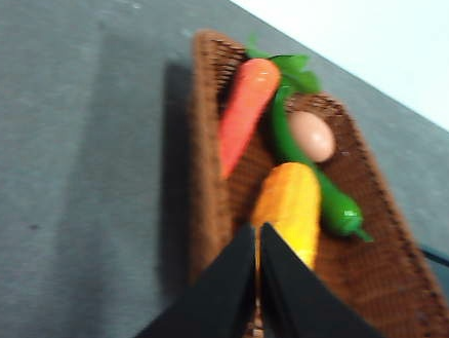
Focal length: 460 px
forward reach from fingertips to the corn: 17 cm
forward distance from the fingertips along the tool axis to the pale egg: 31 cm
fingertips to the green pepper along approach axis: 24 cm
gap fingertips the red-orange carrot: 26 cm
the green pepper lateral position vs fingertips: Right by 6 cm
